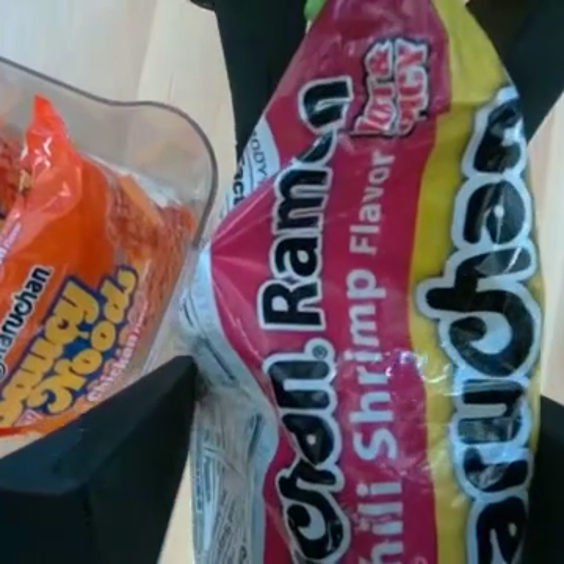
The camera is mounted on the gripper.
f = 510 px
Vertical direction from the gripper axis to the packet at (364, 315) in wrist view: Up
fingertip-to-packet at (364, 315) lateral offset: Right by 0.4 cm
